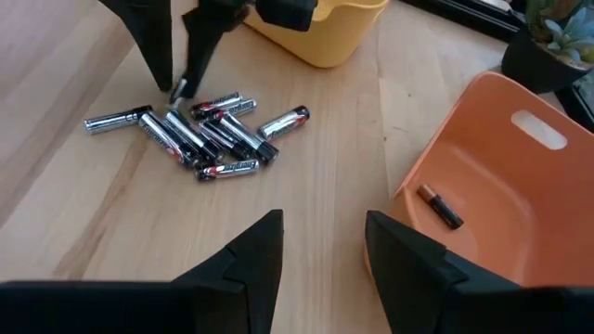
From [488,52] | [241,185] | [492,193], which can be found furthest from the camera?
[488,52]

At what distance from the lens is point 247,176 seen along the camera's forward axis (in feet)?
0.71

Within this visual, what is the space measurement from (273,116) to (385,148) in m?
0.10

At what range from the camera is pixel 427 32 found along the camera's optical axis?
0.43 metres

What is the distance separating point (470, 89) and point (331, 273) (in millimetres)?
183

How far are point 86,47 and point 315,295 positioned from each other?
25.3 cm

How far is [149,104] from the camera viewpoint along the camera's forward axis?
22.5 centimetres

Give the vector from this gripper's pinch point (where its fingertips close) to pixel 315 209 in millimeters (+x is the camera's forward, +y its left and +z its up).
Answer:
(108, -2, -10)

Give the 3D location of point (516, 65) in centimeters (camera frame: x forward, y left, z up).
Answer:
(39.9, -29.2, 13.8)

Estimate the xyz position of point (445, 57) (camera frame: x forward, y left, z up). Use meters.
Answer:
(0.403, -0.198, 0.150)

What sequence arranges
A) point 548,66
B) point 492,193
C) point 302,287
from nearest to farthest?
point 302,287 → point 492,193 → point 548,66

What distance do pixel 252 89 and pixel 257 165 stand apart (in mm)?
84

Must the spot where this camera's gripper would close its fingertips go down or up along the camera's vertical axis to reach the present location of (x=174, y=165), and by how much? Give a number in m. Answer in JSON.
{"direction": "up", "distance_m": 0.021}

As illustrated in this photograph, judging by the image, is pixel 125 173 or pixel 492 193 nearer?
pixel 125 173

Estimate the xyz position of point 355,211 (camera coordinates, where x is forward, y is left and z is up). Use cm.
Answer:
(22.6, -4.3, -3.2)

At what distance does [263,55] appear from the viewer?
29.3 centimetres

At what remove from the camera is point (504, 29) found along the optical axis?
472 mm

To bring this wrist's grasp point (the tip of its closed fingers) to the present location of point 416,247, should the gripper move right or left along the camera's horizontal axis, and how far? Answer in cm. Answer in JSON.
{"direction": "right", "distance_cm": 1.9}

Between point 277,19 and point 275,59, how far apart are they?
12.9 cm

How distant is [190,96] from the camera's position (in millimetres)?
235

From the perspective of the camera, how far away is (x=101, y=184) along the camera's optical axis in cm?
18.3

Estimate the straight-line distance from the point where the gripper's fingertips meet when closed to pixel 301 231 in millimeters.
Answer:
99

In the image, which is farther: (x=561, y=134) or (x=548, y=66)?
(x=548, y=66)

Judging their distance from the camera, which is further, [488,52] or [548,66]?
[488,52]

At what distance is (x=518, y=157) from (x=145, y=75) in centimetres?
32.8

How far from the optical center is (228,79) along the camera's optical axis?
10.34 inches

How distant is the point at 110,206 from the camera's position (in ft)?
0.58
